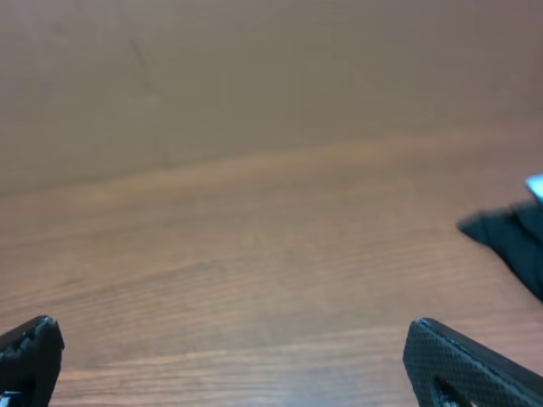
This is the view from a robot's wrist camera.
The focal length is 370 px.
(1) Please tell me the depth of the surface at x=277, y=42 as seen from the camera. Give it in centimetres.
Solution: About 54.5 cm.
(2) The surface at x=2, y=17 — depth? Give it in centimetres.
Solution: About 47.1 cm.
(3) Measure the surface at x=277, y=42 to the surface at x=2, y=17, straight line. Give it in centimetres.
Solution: About 38.7 cm.
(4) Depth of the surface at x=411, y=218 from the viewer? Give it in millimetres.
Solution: About 465 mm.
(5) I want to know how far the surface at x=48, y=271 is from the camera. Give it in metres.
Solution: About 0.443 m.
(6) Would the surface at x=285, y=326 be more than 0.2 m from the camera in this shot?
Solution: Yep.
